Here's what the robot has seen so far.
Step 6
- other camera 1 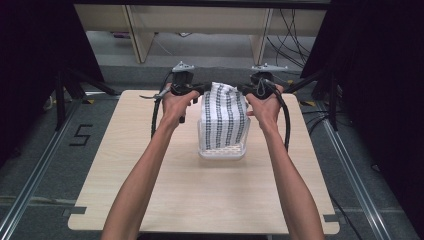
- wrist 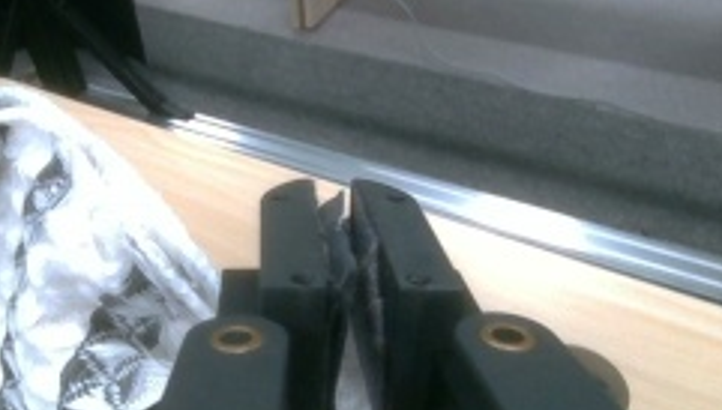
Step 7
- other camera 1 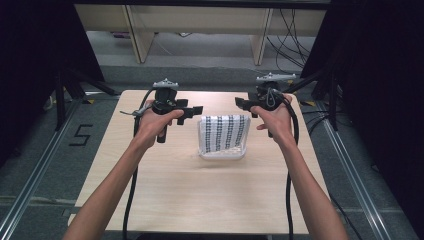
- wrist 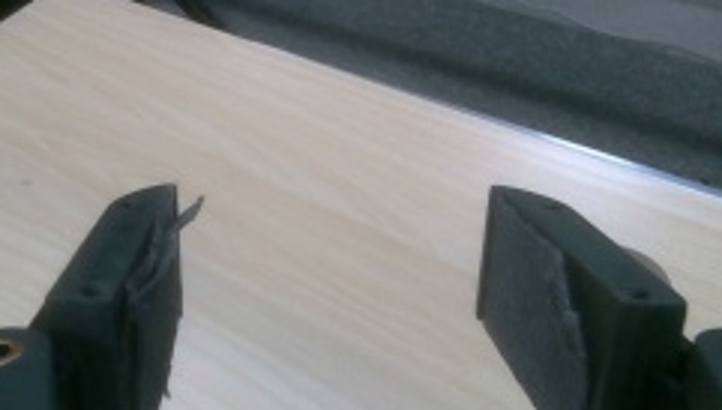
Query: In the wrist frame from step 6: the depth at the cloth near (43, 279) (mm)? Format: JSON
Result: {"value_mm": 139}
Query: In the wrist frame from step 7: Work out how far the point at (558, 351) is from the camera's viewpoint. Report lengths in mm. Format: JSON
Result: {"value_mm": 84}
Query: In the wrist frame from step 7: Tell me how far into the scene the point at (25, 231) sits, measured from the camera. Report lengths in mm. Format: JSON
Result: {"value_mm": 396}
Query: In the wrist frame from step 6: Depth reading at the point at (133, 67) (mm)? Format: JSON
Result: {"value_mm": 1393}
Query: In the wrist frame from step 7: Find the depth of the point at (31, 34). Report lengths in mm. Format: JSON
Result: {"value_mm": 533}
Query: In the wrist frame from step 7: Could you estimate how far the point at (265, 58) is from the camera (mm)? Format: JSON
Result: {"value_mm": 503}
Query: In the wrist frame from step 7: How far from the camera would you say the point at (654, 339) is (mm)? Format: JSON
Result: {"value_mm": 74}
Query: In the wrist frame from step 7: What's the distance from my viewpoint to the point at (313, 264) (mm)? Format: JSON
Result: {"value_mm": 381}
